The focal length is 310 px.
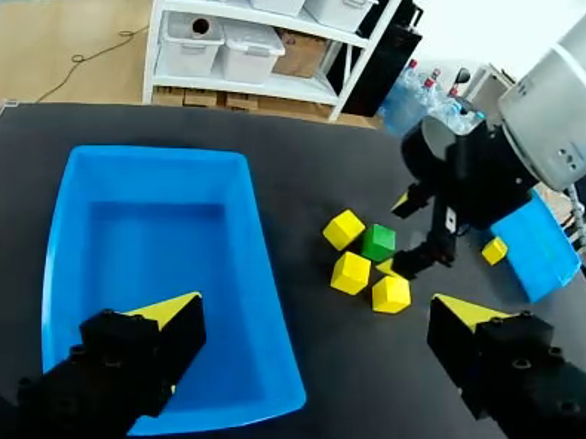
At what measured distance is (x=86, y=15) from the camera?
1607 mm

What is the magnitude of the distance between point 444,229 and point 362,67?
5.235ft

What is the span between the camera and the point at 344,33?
1.363 meters

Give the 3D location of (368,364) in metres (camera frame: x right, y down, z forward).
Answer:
(0.072, 0.147, 0.284)

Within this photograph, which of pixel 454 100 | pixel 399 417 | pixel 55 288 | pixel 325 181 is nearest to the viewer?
pixel 55 288

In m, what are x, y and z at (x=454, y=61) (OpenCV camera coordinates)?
(1.335, -1.287, 2.093)

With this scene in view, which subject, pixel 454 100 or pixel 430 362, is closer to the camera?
pixel 430 362

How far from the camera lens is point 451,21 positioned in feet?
5.824

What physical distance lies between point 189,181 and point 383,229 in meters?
0.225

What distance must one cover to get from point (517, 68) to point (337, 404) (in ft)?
10.878

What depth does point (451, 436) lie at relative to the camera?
0.820 ft

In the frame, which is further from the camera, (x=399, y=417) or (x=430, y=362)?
(x=430, y=362)

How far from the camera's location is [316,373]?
0.264 m

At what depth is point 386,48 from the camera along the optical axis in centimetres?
154.5

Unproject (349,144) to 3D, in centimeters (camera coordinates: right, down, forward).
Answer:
(9.0, -12.0, 48.6)

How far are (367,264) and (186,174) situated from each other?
0.204 meters

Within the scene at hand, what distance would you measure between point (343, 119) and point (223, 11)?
3.396ft

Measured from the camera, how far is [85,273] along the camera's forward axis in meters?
0.234

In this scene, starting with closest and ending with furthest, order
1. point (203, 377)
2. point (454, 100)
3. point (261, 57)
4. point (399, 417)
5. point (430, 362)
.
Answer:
1. point (203, 377)
2. point (399, 417)
3. point (430, 362)
4. point (261, 57)
5. point (454, 100)

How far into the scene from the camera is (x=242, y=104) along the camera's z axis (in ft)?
5.166

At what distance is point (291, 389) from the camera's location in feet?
0.614

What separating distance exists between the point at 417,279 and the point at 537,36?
3.170 metres

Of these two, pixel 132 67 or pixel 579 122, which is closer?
pixel 579 122
